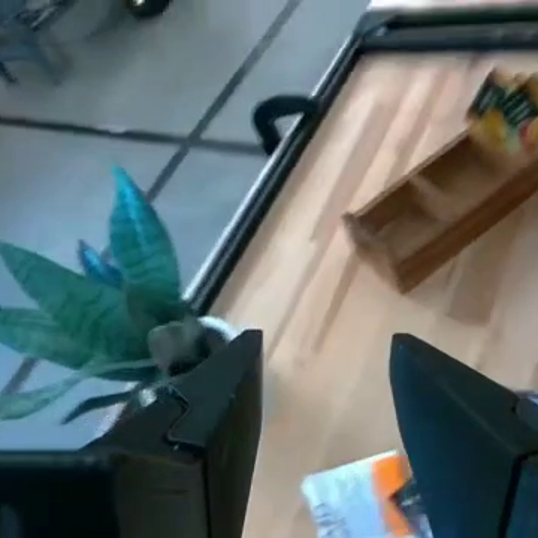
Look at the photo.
Prompt: From fingertips to the wooden tray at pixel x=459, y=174, what's the distance in cm? No need to be exact. Tell me briefly.
Response: Roughly 44 cm.

